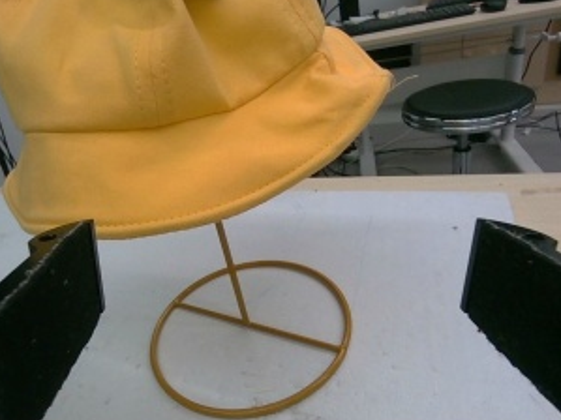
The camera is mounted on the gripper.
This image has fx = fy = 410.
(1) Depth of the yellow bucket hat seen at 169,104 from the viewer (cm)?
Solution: Close to 16.2 cm.
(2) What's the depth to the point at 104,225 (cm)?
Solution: I'd say 15.3 cm.
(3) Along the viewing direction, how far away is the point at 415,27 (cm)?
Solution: It's 137.7 cm away.
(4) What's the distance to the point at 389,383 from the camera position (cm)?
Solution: Around 26.2 cm.
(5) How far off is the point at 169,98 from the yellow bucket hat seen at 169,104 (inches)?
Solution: Approximately 0.1 in.
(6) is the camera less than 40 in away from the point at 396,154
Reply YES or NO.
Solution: NO
